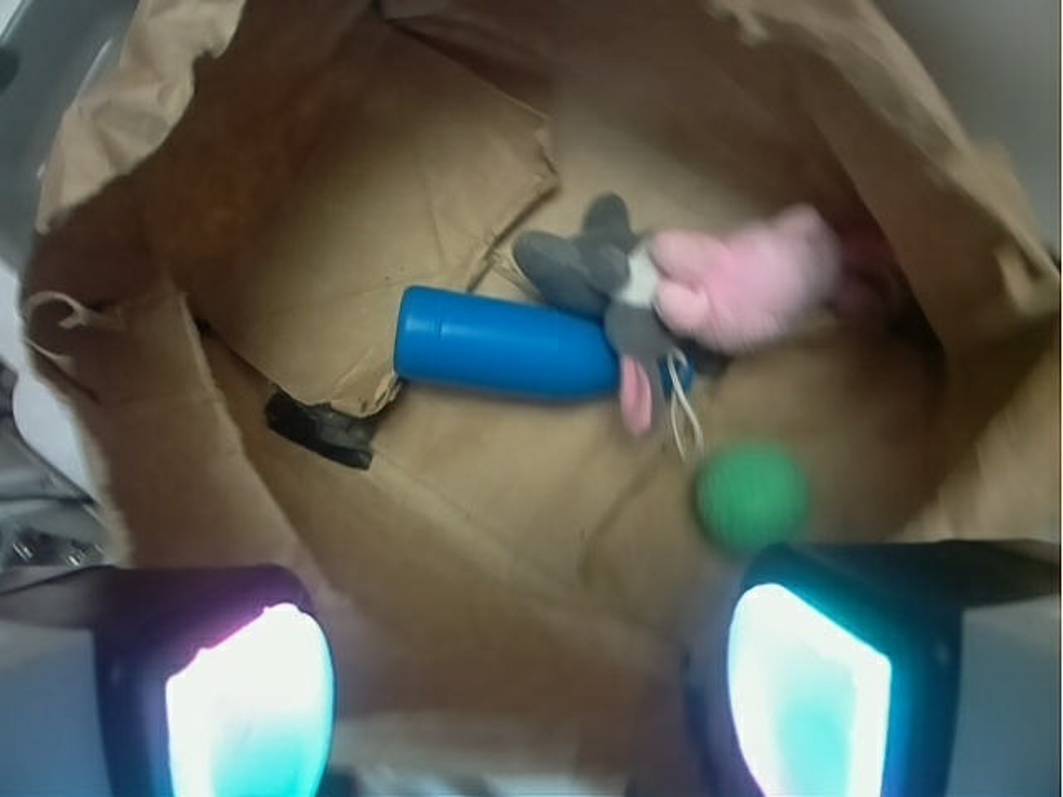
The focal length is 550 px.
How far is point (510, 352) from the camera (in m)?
0.21
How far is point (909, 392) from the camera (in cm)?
21.3
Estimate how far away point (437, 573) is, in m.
0.23
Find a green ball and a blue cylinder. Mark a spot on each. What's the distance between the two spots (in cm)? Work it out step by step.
Green ball: at (751, 495), depth ≈ 22.7 cm
Blue cylinder: at (499, 346), depth ≈ 20.8 cm
Gap across the image ≈ 12.2 cm
Depth gap = 22.7 - 20.8 = 1.9 cm
Straight-line distance = √(gap across the image² + depth gap²) = √(12.2² + 1.9²) = 12.3 cm
